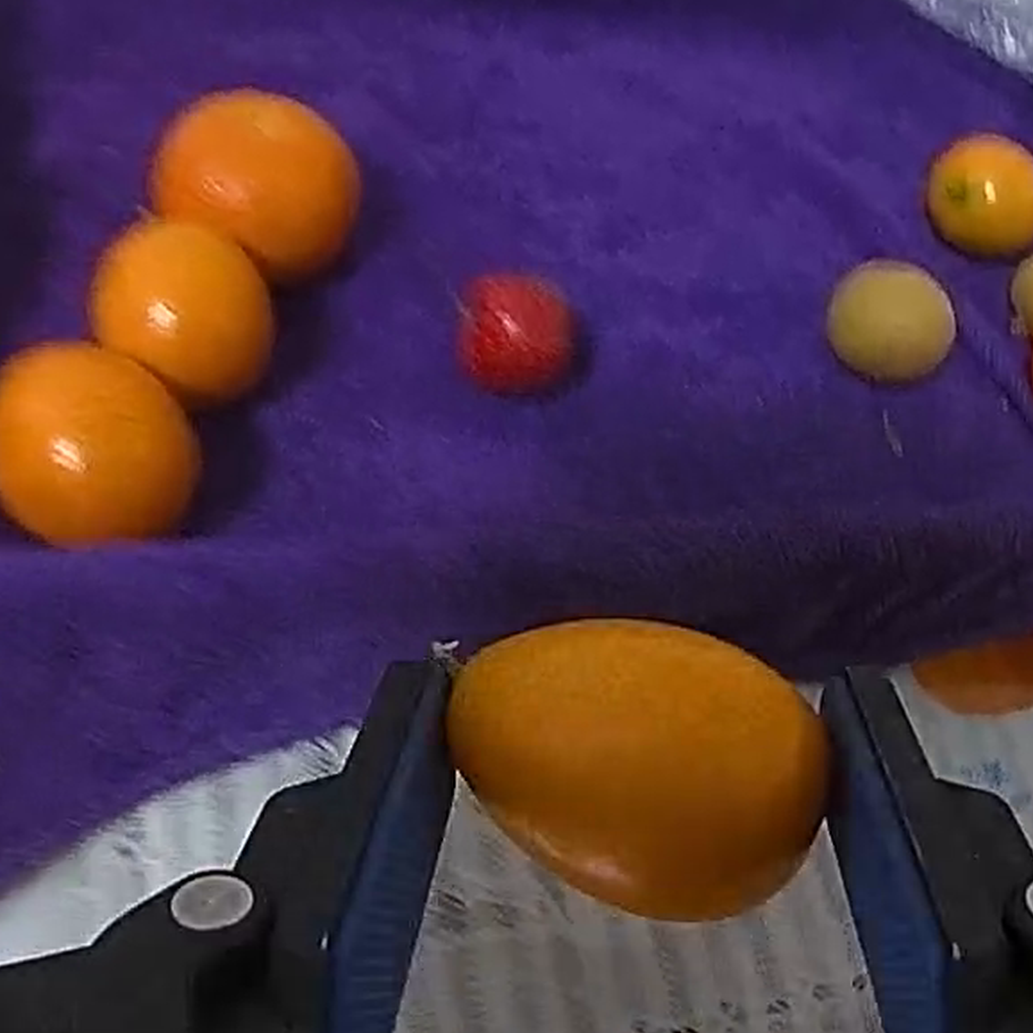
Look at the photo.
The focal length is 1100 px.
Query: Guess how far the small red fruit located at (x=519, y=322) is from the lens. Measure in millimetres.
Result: around 199 mm
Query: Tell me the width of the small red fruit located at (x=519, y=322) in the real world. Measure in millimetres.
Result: around 21 mm
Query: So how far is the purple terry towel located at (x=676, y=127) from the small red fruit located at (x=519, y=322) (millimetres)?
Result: around 110 mm
